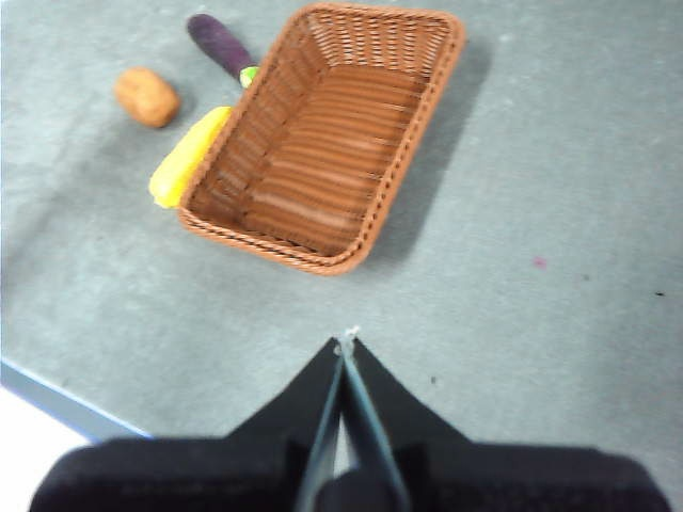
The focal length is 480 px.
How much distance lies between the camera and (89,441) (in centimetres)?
43.6

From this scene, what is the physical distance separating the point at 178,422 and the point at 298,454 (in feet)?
1.331

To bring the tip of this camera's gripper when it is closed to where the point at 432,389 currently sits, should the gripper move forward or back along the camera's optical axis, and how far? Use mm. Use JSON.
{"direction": "forward", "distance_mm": 251}

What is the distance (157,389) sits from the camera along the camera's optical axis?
44.3cm

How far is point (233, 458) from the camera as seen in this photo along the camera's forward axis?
55 mm

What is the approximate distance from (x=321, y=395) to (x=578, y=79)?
0.493 metres

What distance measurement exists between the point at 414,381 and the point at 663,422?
0.577 feet

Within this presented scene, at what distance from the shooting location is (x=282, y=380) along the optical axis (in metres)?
0.418

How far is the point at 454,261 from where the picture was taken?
1.398 feet

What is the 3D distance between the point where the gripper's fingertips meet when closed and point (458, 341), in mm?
280

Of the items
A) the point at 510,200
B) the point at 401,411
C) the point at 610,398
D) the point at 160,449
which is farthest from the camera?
the point at 510,200

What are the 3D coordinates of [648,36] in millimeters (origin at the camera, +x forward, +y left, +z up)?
(482, -299, 218)

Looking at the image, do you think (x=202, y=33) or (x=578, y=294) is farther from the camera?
(x=202, y=33)

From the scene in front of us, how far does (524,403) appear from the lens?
36.4 centimetres

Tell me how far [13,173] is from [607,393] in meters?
0.710

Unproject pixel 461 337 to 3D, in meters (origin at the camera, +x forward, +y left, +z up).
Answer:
(0.397, -0.092, -0.069)

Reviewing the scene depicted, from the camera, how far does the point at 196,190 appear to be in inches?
18.07

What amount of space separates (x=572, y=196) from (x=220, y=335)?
34.3cm

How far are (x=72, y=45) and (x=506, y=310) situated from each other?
2.386ft

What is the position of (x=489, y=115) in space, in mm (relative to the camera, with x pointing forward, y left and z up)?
(486, -140, 140)

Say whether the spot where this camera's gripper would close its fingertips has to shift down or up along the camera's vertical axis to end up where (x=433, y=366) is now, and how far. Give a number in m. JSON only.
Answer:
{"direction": "down", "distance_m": 0.065}

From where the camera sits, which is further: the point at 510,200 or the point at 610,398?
the point at 510,200

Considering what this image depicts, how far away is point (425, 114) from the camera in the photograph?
0.425 meters

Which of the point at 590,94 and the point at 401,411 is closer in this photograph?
the point at 401,411

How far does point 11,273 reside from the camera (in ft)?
1.800

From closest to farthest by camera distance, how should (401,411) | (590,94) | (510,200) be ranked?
1. (401,411)
2. (510,200)
3. (590,94)

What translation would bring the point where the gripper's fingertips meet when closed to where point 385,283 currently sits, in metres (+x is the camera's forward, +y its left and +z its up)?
(0.300, -0.032, 0.000)
